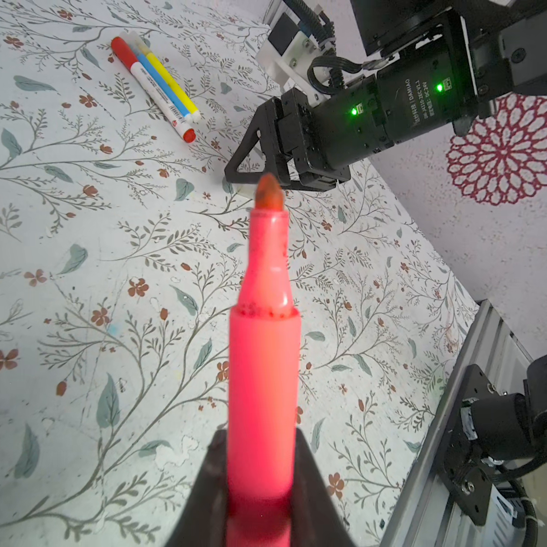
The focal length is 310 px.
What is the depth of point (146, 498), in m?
0.192
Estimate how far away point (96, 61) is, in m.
0.348
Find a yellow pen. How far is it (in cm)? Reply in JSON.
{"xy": [193, 116], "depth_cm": 37.9}
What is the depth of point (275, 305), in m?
0.063
